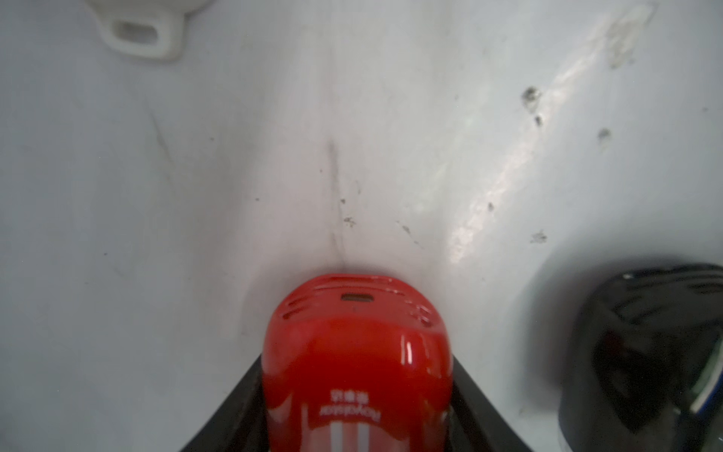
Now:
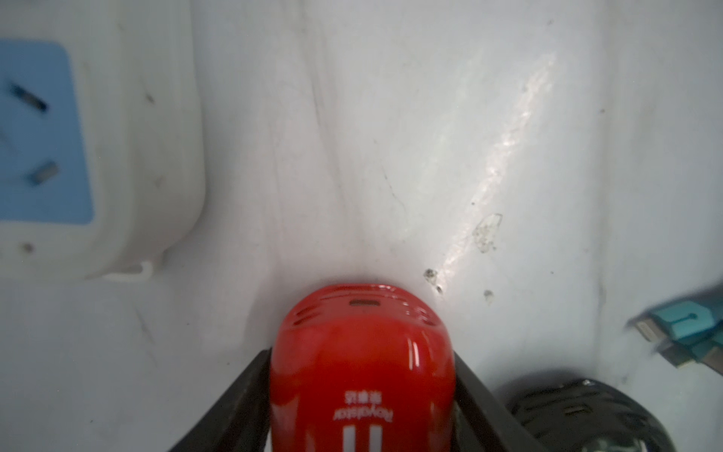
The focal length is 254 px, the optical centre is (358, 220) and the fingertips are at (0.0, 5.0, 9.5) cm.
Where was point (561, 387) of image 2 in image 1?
[669, 269]
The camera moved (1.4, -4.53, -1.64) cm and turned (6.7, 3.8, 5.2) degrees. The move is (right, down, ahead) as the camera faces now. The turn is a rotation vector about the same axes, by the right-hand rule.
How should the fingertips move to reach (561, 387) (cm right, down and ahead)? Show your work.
Match in image 1: (669, 269)
Lens distortion: small
Without the rotation = (669, 269) rotated by (-6.7, -3.8, -5.2) degrees = (640, 269)
Parallax in y = 269 - 387 = -118 px
Pixels from centre = 269 - 220 = 49 px
Depth = (focal length * move down - pixels from centre * move ahead) / parallax = (254 * (-4.53) - 49 * (-1.64)) / (-118) = (-1150.62 - (-80.36)) / (-118) = -1070.26 / (-118) = 9.1 cm
Right of the camera ~ 7.3 cm
Down from the camera ~ 5.6 cm
From the fingertips = (right, down, depth) - fingertips = (7.3, 5.6, 9.1) - (0.0, 5.0, 9.5) = (7.3, 0.6, -0.4) cm
Is that point where the fingertips would close? no
